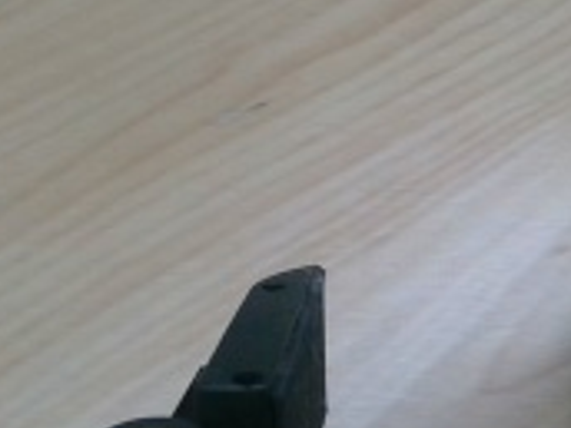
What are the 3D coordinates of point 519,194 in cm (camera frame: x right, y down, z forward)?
(6.0, -0.5, 18.0)

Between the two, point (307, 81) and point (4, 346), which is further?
point (307, 81)

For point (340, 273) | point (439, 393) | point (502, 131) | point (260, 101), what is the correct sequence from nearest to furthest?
point (439, 393), point (340, 273), point (502, 131), point (260, 101)

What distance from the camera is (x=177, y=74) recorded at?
0.747 ft

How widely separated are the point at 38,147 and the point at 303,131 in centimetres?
7.4

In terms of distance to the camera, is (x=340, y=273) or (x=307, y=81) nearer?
(x=340, y=273)

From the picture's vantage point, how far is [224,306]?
171 mm

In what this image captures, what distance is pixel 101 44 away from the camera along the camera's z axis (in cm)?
24.3

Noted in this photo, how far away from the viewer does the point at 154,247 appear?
0.186 m

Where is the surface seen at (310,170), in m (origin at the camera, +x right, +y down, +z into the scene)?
(0.007, -0.011, 0.195)

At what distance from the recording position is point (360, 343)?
0.159 metres

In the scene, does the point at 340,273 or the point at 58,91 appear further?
the point at 58,91

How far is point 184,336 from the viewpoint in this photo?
0.550 feet

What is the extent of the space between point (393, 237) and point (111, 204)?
75mm

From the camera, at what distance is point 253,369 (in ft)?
0.256

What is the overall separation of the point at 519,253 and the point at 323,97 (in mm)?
76

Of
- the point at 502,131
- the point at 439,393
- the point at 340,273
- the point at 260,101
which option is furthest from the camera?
the point at 260,101

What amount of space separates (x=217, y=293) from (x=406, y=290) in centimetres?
4.5

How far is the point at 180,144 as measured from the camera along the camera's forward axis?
209 millimetres

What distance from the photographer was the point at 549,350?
150 mm

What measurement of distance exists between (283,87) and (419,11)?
53mm

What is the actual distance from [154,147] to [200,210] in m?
0.028

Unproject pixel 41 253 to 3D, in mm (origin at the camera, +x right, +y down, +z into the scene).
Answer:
(-60, 10, 190)
